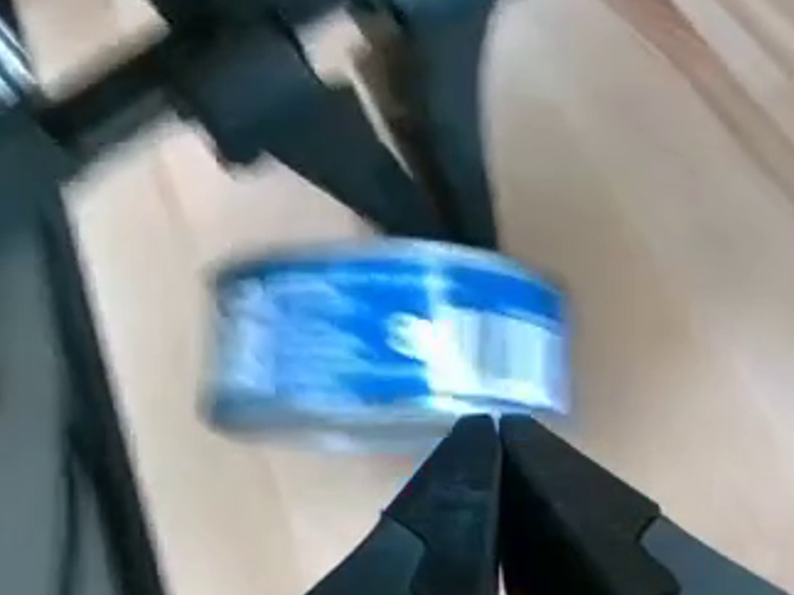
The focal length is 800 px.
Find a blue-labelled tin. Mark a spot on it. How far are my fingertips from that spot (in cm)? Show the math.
Where the fingertips would meet: at (505, 448), depth ≈ 10.9 cm
Blue-labelled tin: at (389, 335), depth ≈ 15.1 cm
Ahead = object depth - fingertip depth = 15.1 - 10.9 = 4.2 cm
Right of the fingertips ≈ -1.8 cm
Down from the fingertips ≈ -1.4 cm
Total distance = √(ahead² + right² + down²) = √(4.2² + (-1.8)² + (-1.4)²) = 4.8 cm
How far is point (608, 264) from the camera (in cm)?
21.9
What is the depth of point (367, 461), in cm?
23.6
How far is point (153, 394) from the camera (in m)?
0.282
